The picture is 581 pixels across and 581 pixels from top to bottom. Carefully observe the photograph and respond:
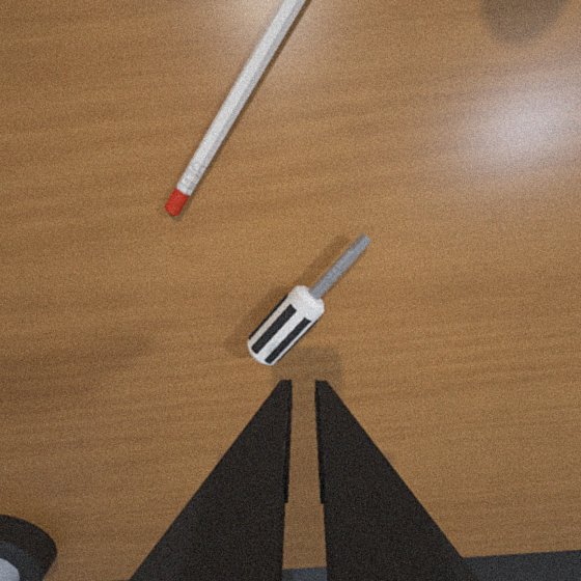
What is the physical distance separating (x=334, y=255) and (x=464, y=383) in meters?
0.138

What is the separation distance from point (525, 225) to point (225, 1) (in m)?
0.194

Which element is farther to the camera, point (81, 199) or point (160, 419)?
point (160, 419)

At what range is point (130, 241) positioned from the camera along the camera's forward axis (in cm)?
16.6

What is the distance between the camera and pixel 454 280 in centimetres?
17.6

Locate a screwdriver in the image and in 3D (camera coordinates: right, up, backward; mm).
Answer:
[298,310], at (4, -11, -158)

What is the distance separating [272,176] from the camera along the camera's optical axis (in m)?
0.154

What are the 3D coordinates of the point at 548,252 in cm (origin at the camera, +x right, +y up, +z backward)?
(15.6, 2.3, -17.1)

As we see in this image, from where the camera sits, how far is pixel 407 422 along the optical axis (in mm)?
218

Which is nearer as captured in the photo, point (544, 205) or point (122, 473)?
point (544, 205)

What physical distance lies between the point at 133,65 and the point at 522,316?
0.265 metres

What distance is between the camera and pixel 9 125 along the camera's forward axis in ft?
0.472

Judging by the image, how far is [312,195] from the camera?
0.517 ft

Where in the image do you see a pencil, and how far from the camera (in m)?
(233, 103), 0.135 m

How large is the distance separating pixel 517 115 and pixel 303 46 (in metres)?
0.114

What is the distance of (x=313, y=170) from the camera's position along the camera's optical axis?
153 millimetres

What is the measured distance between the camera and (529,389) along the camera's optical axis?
0.207 m

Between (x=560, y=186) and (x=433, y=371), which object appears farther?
(x=433, y=371)

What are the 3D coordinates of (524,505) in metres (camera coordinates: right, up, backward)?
(0.211, -0.194, -0.254)
